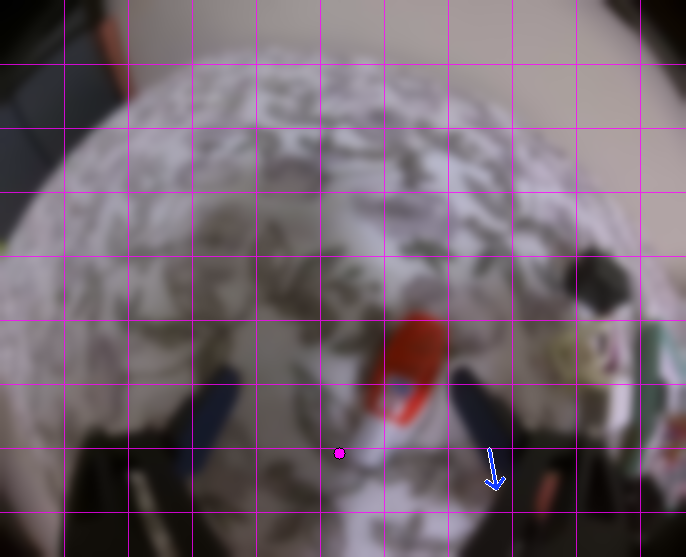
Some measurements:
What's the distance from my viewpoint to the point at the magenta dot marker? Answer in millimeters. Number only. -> 111
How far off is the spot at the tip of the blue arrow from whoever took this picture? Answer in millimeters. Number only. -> 101
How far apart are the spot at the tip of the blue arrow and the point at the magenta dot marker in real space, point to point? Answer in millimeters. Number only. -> 97
